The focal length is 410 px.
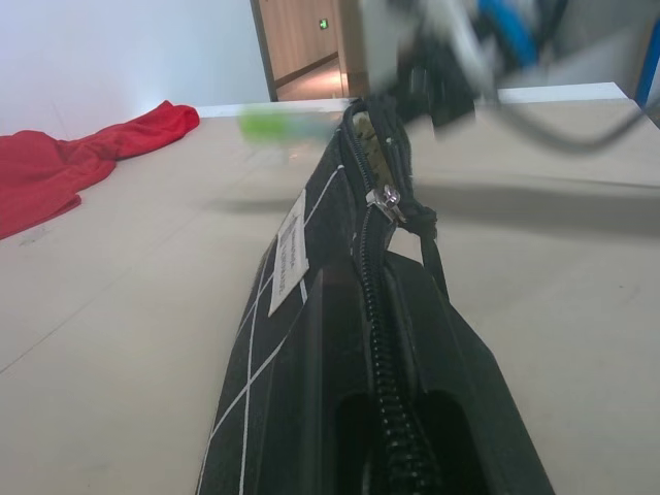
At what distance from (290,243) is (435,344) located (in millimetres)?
117

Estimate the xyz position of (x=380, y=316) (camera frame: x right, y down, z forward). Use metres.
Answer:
(0.008, 0.012, 0.068)

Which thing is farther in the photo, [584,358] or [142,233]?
[142,233]

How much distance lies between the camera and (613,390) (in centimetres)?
15.7

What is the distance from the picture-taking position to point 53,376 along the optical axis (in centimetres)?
21.3

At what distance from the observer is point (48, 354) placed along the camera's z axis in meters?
0.231

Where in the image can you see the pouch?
[309, 341]

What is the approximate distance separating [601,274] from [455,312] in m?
0.188

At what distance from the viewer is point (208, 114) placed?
2.454 ft

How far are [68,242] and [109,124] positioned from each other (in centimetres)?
43.8

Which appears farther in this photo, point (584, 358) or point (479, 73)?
point (479, 73)

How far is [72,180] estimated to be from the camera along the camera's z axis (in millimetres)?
482

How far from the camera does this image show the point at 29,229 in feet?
1.326

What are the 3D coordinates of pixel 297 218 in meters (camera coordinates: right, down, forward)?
(-0.015, -0.011, 0.178)

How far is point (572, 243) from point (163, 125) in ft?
1.991

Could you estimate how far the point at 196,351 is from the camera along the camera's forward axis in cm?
21.3

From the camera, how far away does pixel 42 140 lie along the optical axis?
0.507 metres

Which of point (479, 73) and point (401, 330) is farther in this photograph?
point (479, 73)
